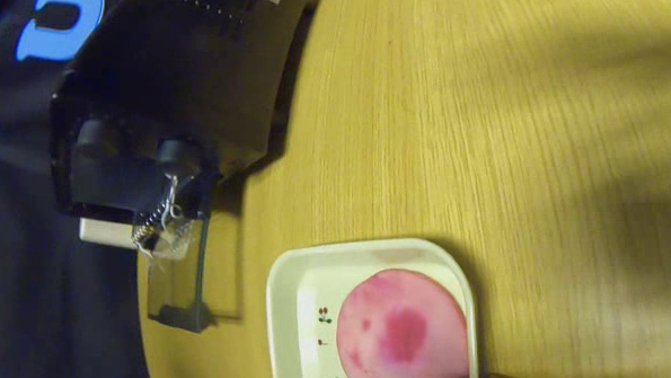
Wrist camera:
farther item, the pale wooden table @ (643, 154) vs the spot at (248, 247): the spot at (248, 247)
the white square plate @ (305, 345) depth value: 8.6 inches
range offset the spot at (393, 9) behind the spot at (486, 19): 2.8 inches
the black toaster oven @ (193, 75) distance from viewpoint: 9.5 inches
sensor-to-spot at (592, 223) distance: 4.3 inches
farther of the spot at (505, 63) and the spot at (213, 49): the spot at (213, 49)
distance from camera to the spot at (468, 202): 6.2 inches
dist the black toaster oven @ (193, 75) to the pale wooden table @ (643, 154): 10.5 inches
